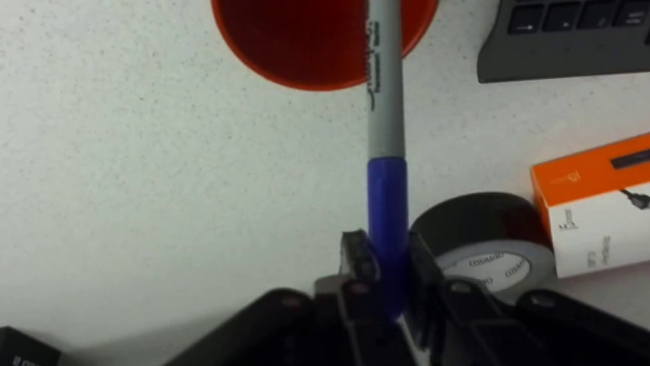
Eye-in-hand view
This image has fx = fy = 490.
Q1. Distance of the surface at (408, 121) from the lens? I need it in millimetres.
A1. About 373 millimetres.

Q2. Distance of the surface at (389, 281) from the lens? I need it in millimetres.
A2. About 153 millimetres.

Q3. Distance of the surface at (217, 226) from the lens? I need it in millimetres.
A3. About 472 millimetres.

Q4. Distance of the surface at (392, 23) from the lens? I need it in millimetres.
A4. About 163 millimetres.

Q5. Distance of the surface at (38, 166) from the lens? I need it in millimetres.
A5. About 393 millimetres.

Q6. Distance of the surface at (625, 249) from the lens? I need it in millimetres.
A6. About 442 millimetres.

